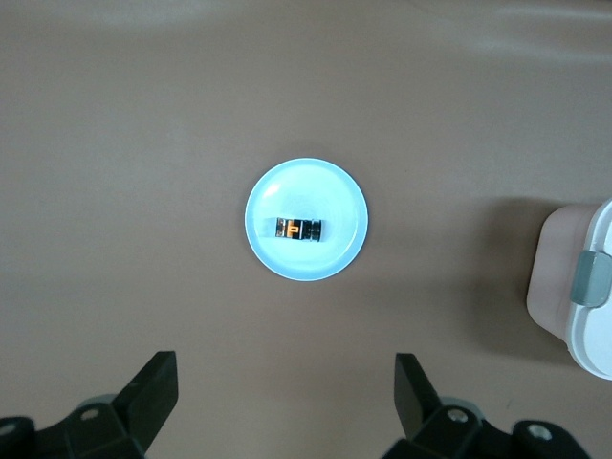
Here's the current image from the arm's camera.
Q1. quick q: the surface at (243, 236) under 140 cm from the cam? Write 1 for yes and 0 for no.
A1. 1

